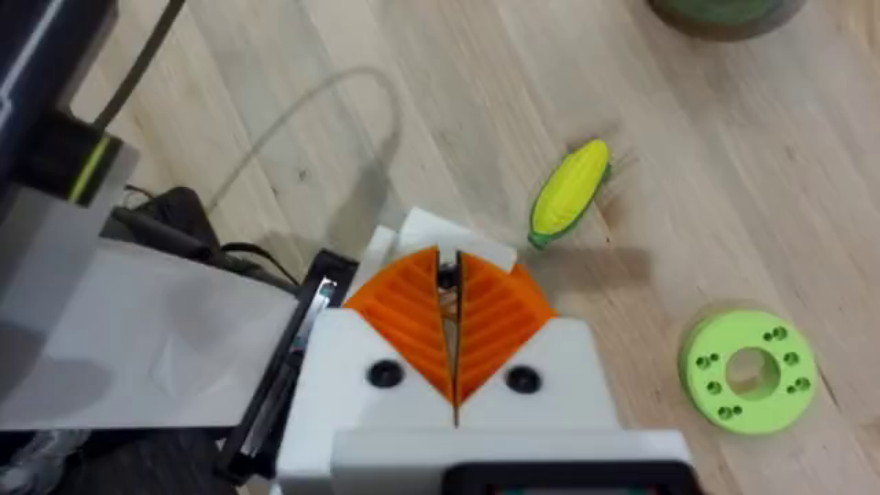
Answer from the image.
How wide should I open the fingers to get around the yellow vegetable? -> About 3.7 cm.
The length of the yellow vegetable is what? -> About 9.5 cm.
